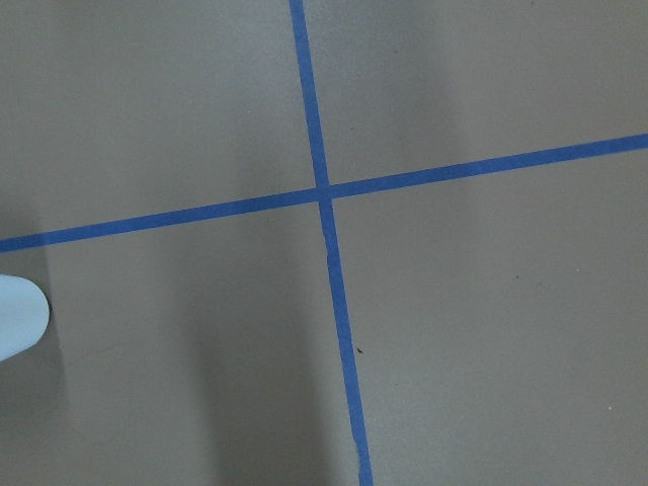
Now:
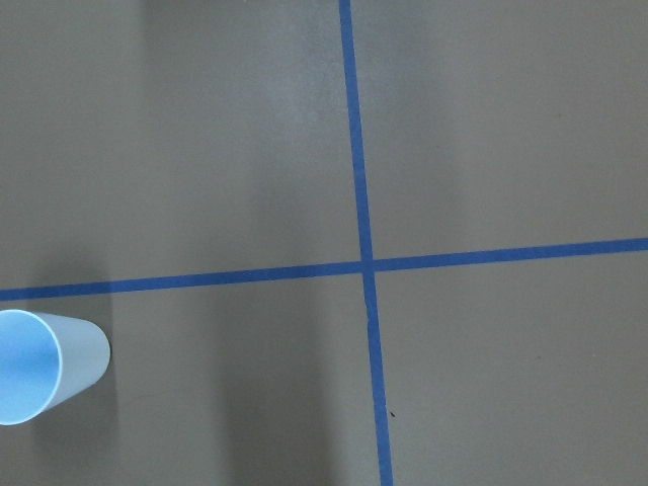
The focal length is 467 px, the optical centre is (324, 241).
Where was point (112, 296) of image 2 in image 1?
[47, 248]
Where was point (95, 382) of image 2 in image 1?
[36, 342]
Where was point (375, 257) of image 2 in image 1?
[331, 183]
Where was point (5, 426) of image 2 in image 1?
out of view
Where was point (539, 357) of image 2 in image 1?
[516, 278]
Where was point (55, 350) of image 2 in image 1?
out of view
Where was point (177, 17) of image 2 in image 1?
out of view
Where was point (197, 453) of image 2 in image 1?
[154, 408]
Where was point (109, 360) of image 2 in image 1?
[49, 318]
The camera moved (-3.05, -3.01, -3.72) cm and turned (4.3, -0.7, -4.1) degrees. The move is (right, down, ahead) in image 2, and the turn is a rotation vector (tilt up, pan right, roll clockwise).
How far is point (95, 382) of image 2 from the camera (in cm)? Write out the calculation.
Match in image 1: (36, 342)
Lens distortion: small
Without the rotation = (36, 342) rotated by (-4.3, 0.7, 4.1) degrees = (31, 357)
Shift in x = 31 - 95 = -64 px
Pixels from centre = 31 - 324 = -293 px
Depth = (focal length * move right - pixels from centre * move ahead) / shift = (467 * (-3.05) - (-293) * (-3.72)) / (-64) = (-1424.35 - 1089.96) / (-64) = -2514.31 / (-64) = 39.3 cm
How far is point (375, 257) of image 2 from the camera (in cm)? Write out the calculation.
Match in image 1: (331, 183)
Lens distortion: small
Without the rotation = (331, 183) rotated by (-4.3, 0.7, 4.1) degrees = (339, 219)
Shift in y = 219 - 257 = -38 px
Pixels from centre = 219 - 241 = -22 px
Depth = (focal length * move down - pixels from centre * move ahead) / shift = (467 * (-3.01) - (-22) * (-3.72)) / (-38) = (-1405.67 - 81.84) / (-38) = -1487.51 / (-38) = 39.1 cm
